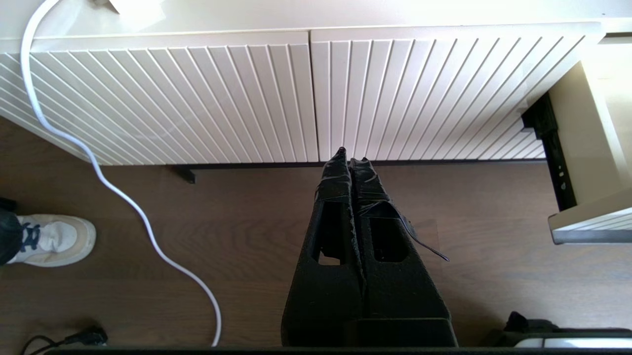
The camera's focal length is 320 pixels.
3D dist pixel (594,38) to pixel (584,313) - 0.60 m
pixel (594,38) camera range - 0.31 m
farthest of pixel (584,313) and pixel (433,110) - Pixel (584,313)
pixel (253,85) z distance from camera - 0.39 m
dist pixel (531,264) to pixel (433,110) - 0.46 m
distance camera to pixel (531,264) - 0.68 m
